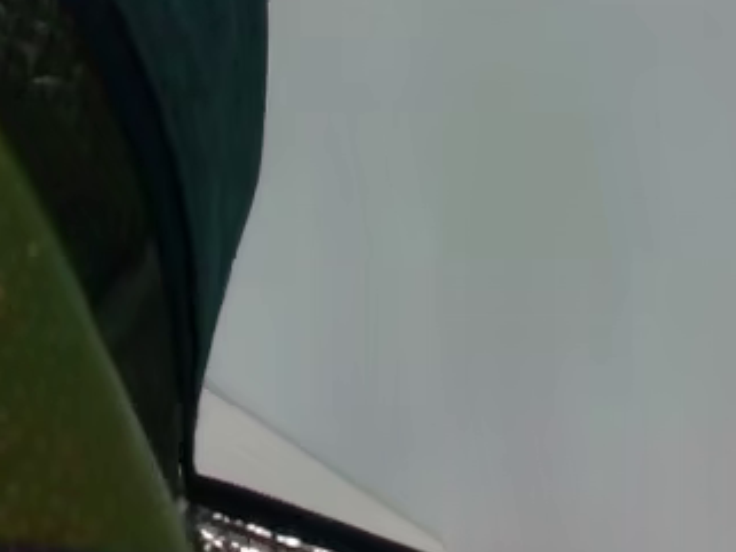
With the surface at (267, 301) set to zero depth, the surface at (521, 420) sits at -9.9 cm.
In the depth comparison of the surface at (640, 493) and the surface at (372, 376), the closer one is the surface at (640, 493).
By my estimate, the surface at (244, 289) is 58.8 cm from the camera.
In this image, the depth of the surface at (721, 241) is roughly 40.9 cm.
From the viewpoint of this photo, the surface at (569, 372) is 45.9 cm away.
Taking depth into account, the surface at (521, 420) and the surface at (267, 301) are 14.3 cm apart.
